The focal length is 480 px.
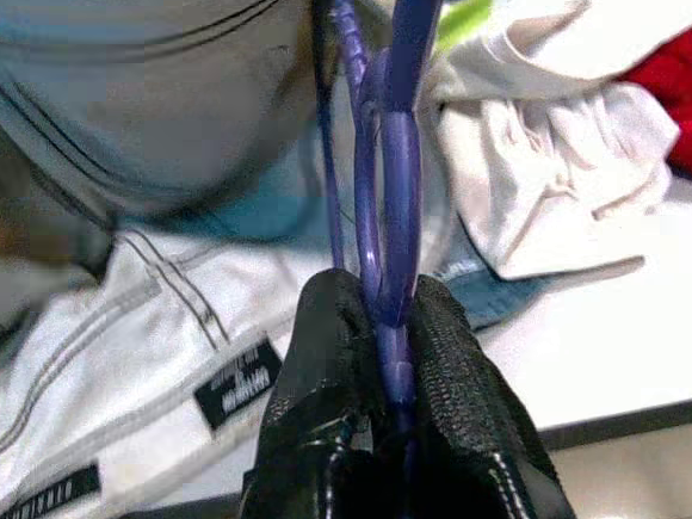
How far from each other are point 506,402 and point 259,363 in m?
0.18

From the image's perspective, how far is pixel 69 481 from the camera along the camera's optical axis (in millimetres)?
205

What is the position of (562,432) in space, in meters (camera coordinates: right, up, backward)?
(0.083, -0.066, -0.188)

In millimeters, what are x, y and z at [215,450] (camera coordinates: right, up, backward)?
(-55, -81, -205)

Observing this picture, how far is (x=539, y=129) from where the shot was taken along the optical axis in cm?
27.0

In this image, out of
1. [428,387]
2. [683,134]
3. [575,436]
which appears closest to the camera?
[428,387]

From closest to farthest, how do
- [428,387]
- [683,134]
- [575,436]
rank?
[428,387]
[575,436]
[683,134]

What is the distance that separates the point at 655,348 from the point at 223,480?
0.613 ft

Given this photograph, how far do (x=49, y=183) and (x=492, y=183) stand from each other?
0.23m

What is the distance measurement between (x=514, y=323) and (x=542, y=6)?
0.618ft

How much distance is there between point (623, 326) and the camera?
0.711ft

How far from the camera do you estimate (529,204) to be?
0.802 ft

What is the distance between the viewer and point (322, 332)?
0.07 m

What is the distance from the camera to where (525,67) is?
0.26m

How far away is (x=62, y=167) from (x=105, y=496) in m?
0.14

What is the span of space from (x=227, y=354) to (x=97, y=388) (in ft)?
0.22

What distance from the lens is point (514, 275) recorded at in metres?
0.23

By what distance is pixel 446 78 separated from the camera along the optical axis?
0.32 metres

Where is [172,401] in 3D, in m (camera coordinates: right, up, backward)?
(-0.081, -0.066, -0.226)

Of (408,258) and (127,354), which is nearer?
(408,258)

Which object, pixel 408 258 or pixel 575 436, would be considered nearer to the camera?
pixel 408 258

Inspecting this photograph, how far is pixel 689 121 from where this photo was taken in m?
0.26
